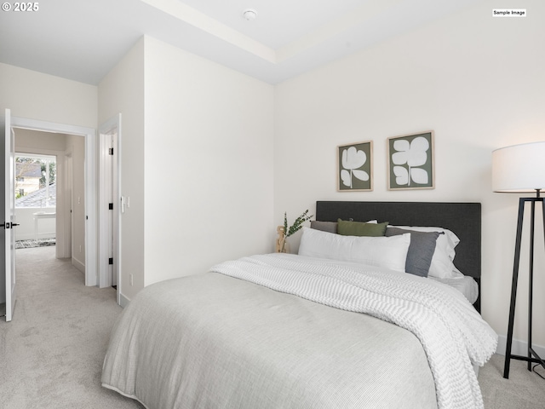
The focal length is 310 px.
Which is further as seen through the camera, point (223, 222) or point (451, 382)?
point (223, 222)

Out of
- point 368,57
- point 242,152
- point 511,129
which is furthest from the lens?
point 242,152

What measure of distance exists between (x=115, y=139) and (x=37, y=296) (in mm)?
2170

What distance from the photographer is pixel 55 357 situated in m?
2.30

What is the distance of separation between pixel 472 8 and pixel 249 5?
6.14ft

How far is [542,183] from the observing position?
72.9 inches

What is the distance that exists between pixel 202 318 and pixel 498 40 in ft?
9.68

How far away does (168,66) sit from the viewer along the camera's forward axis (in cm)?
312

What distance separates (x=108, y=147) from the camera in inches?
160

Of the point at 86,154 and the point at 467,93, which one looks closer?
the point at 467,93

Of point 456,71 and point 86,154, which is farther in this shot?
point 86,154

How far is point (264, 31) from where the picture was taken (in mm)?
3158

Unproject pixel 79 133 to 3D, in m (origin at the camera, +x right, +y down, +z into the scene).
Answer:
(-2.55, -0.94, 4.04)

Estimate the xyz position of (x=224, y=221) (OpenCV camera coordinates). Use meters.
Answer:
(-0.58, 0.20, 3.69)

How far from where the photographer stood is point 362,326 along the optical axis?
133cm

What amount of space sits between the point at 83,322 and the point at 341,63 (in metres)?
3.81

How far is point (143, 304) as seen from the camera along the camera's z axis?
6.02 feet

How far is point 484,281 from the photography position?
2.51 meters

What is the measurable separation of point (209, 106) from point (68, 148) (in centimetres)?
357

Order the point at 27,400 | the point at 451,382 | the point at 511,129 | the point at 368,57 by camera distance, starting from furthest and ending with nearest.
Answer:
the point at 368,57, the point at 511,129, the point at 27,400, the point at 451,382

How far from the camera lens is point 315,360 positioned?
1.09 m

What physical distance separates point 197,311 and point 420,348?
1022mm

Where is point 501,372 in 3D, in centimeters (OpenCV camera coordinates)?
(158, 116, 212)
